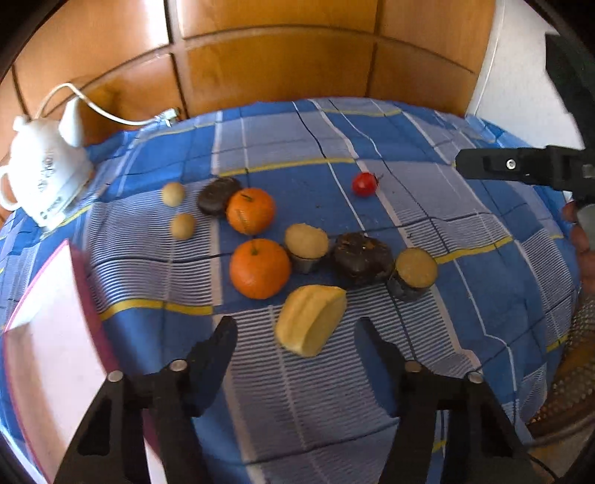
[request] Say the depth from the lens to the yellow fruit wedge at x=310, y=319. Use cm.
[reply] 13.0cm
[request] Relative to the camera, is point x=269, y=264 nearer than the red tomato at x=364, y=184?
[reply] Yes
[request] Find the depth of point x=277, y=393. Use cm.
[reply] 12.6cm
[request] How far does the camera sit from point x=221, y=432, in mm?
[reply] 95mm
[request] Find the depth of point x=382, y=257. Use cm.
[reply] 15.2cm
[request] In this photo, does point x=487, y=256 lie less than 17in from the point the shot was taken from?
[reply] Yes
